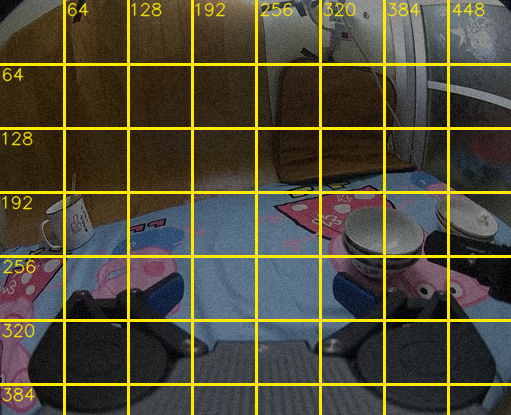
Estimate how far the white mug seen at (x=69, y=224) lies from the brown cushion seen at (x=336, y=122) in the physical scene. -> about 62.5 centimetres
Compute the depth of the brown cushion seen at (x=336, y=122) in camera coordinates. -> about 53.1 centimetres
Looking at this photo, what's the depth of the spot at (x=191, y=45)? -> about 37.1 centimetres
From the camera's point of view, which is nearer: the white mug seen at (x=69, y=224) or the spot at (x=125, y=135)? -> the white mug seen at (x=69, y=224)
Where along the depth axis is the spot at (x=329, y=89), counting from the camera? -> about 48.5 centimetres
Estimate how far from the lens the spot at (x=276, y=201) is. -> about 43.8 centimetres
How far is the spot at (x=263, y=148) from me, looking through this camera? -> about 53.9 centimetres
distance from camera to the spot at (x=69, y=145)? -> about 38.1 centimetres
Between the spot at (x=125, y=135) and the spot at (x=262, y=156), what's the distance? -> about 31.9 centimetres
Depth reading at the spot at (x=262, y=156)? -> about 54.6 centimetres
